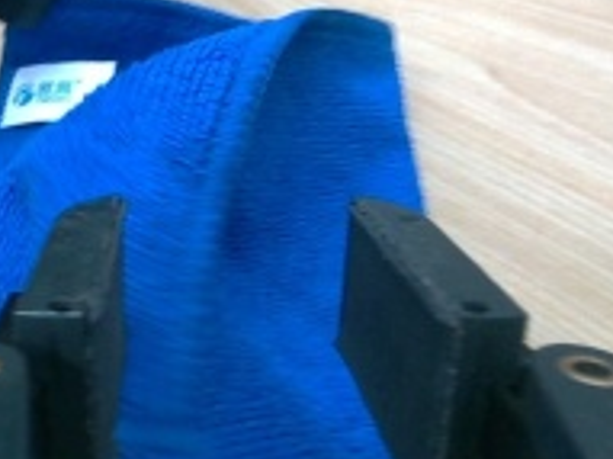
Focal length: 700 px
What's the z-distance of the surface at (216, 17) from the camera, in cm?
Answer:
The estimated depth of the surface at (216, 17) from the camera is 21.1 centimeters.
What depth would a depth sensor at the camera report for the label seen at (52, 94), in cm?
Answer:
The range from the camera to the label seen at (52, 94) is 19.7 centimeters.
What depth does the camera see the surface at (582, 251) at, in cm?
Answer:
The distance from the camera to the surface at (582, 251) is 19.1 centimeters.
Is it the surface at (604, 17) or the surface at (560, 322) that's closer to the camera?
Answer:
Depth-wise, of the surface at (604, 17) and the surface at (560, 322), the nearer is the surface at (560, 322).
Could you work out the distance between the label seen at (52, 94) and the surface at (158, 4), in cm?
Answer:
The real-world distance between the label seen at (52, 94) and the surface at (158, 4) is approximately 4.2 centimeters.
